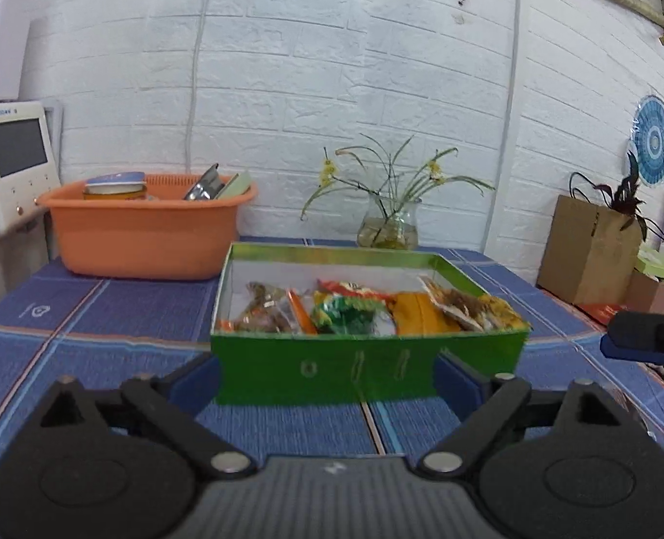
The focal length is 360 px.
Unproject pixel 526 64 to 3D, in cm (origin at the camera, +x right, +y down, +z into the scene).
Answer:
(44.3, -47.3, 64.4)

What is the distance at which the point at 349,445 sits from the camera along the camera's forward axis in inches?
9.53

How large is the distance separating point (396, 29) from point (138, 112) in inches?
20.56

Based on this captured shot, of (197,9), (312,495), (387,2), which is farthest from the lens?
(387,2)

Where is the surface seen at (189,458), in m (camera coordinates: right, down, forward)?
(-0.029, 0.037, 0.061)

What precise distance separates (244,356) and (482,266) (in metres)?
0.573

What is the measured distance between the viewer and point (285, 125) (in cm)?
63.2

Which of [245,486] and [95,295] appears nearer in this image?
[245,486]

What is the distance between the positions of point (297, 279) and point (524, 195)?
62.6 cm

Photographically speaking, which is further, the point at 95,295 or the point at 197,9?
the point at 197,9

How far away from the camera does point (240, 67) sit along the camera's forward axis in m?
0.576

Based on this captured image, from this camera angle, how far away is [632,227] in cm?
65.7

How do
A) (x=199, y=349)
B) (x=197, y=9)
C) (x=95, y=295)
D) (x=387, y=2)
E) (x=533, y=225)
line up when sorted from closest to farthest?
(x=199, y=349)
(x=95, y=295)
(x=197, y=9)
(x=387, y=2)
(x=533, y=225)

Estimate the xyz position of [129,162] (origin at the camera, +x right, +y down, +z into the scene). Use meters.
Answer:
(-0.393, -0.206, 0.600)

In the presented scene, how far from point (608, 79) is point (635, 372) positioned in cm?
83.3

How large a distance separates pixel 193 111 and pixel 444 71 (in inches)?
19.78

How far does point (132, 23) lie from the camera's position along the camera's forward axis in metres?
0.494

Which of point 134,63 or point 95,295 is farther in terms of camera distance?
point 134,63

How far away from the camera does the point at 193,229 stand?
0.419 m

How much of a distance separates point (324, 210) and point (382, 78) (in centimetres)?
28.7

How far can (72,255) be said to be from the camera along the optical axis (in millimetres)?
405

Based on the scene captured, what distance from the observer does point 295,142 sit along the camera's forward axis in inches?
25.50

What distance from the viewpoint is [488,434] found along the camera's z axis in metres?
0.066
